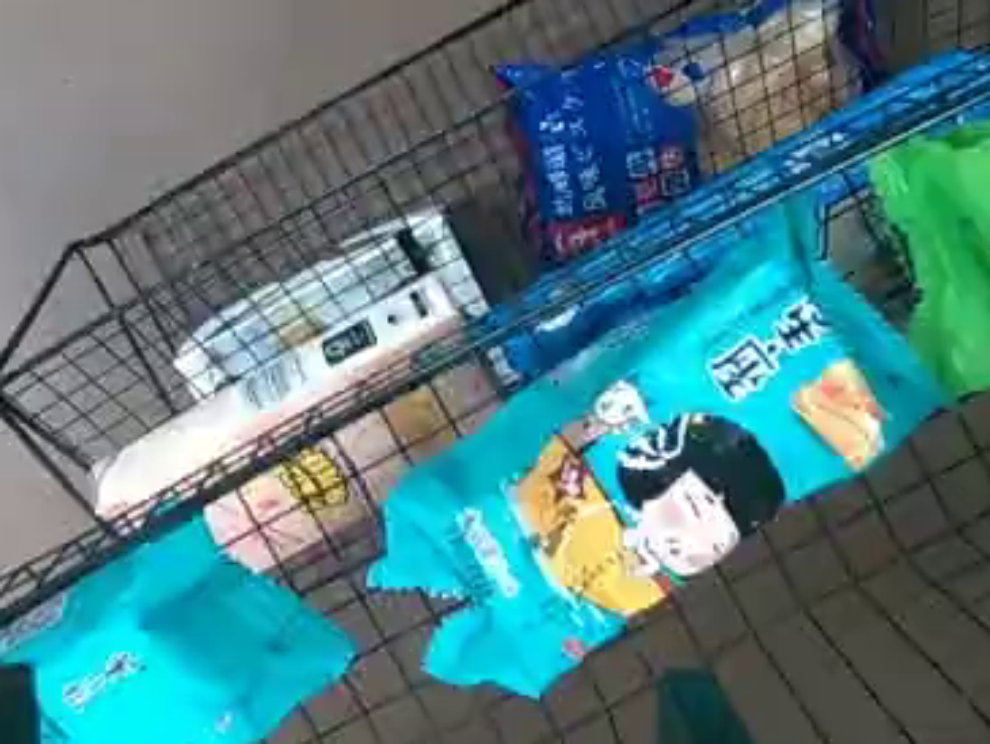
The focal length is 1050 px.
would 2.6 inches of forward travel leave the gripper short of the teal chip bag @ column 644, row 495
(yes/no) no
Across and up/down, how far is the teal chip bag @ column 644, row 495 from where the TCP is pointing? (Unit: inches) 2.1 to the right and 0.5 up
